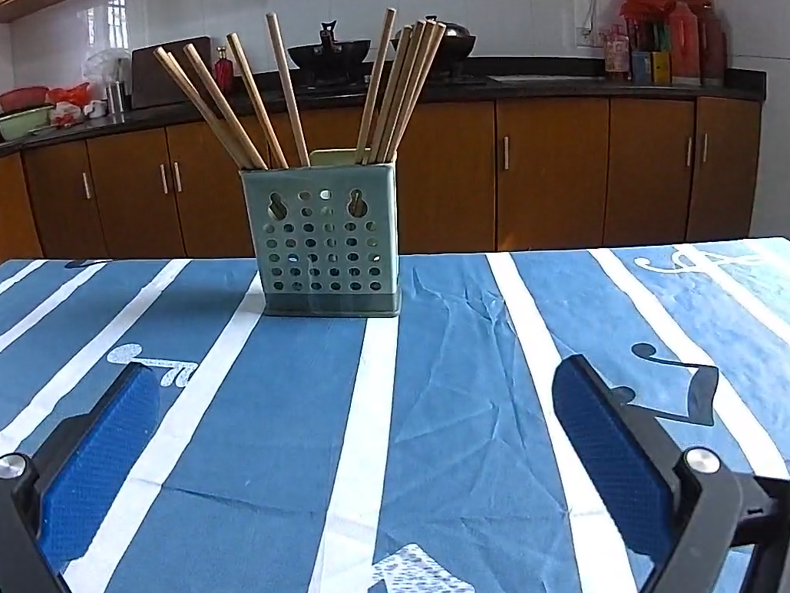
need width of the utensil holder
Answer:
128 mm
checking depth order, the utensil holder or the thin utensil at (372,94) nearer the camera?
Answer:
the thin utensil
Camera-to-chopstick at (240,135) range?
Answer:
374 mm
